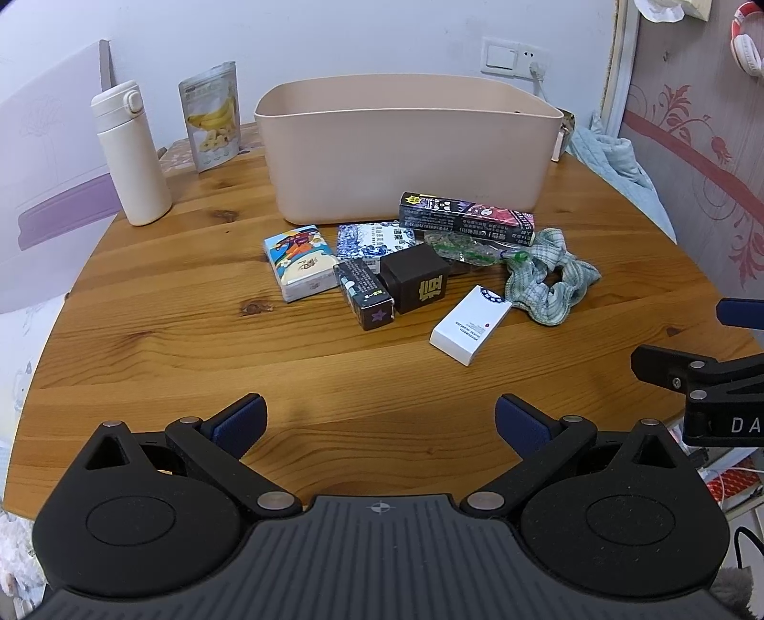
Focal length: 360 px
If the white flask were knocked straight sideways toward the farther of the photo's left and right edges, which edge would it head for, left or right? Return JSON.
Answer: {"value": "right"}
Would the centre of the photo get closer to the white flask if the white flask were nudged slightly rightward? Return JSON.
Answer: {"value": "yes"}
